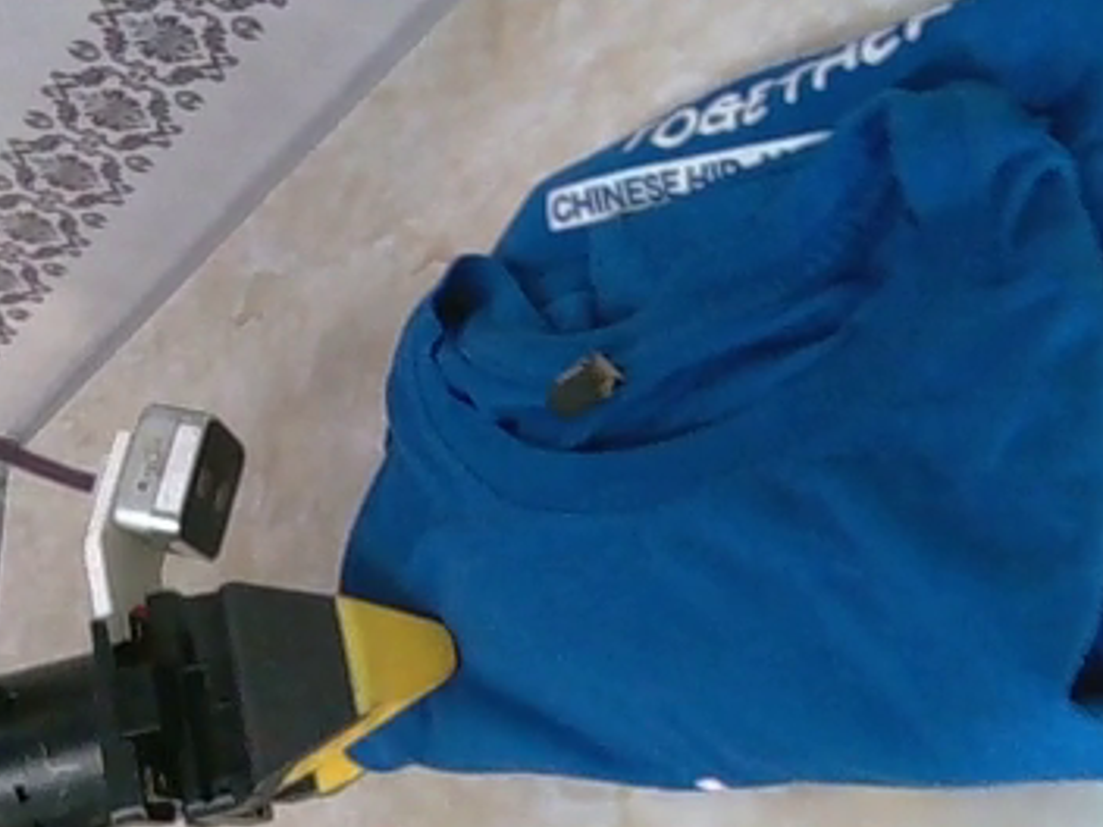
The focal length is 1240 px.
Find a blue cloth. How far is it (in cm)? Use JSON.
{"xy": [872, 530], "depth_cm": 24.4}
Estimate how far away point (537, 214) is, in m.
0.366
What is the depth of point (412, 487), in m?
0.363
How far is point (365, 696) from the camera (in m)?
0.343
